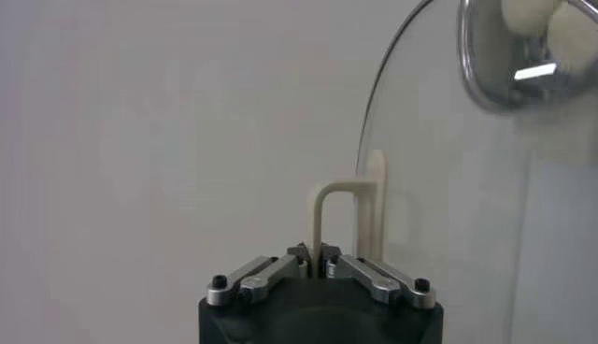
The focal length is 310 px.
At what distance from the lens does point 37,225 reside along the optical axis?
65.0 cm

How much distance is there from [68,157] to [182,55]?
1.053ft

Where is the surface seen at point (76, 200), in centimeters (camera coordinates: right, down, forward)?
(-47.0, 5.7, 63.8)

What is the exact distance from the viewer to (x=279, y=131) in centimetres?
59.3

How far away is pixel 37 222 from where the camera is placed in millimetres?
650

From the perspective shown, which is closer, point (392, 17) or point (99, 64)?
point (392, 17)

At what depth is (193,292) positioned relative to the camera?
2.076 ft

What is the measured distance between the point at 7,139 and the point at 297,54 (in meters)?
0.624

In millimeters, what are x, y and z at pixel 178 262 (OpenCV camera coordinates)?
(-250, 183, 631)

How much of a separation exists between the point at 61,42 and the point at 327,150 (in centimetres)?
57.2

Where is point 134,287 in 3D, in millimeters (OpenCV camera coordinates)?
(-351, 240, 644)

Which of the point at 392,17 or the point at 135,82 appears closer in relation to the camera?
the point at 392,17

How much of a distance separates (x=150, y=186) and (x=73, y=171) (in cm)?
17.1

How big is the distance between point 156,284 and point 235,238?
20.1cm

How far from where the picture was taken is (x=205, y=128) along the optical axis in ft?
1.986

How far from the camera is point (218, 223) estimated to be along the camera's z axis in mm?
618

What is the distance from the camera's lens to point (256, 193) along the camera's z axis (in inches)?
23.87

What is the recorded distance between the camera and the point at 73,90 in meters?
0.617

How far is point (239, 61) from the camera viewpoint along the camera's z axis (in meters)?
0.589

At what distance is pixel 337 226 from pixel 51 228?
60.5 centimetres

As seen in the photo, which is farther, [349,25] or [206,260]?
[206,260]
